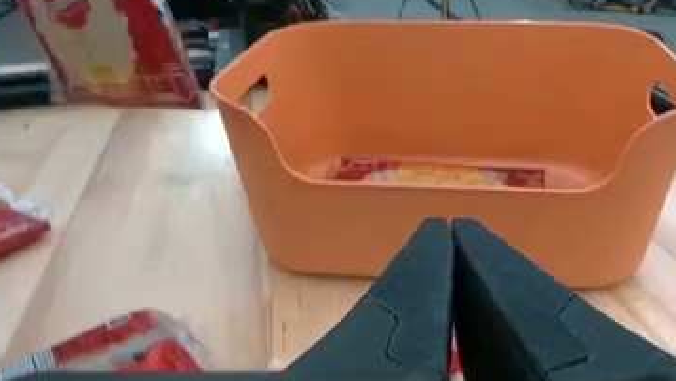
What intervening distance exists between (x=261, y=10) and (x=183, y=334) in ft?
1.521

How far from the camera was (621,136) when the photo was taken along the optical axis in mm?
427

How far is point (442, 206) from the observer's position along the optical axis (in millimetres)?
335

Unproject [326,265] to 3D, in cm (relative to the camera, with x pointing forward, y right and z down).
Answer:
(38.0, -0.6, 4.5)

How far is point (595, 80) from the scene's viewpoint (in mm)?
431

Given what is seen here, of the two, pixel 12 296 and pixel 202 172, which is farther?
pixel 202 172

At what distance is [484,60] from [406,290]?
0.412 m

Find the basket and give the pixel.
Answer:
(450, 180)

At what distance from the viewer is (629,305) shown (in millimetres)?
344

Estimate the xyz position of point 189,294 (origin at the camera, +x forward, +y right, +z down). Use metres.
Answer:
(0.392, -0.089, 0.062)

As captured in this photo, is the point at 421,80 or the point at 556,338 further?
the point at 421,80

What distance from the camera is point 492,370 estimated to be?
0.078 meters

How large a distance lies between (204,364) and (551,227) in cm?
19.0

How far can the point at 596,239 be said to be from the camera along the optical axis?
331 mm

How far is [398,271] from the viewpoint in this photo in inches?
3.26

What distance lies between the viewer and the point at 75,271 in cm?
42.4

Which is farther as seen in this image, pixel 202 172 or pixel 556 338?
pixel 202 172
